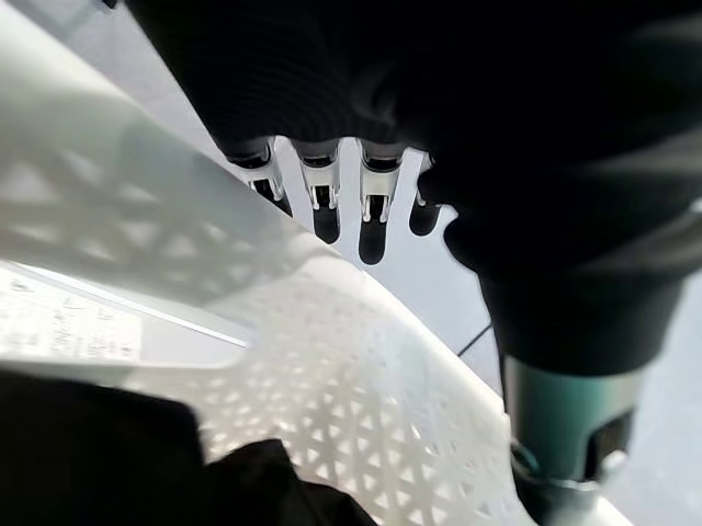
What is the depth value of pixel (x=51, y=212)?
Roughly 2.7 in.
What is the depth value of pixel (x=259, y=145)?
Roughly 4.1 in.
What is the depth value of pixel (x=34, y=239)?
Roughly 2.8 in.
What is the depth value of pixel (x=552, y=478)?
Roughly 2.8 in.
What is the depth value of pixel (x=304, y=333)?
Roughly 4.4 in.
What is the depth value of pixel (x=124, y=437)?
Roughly 2.5 in.
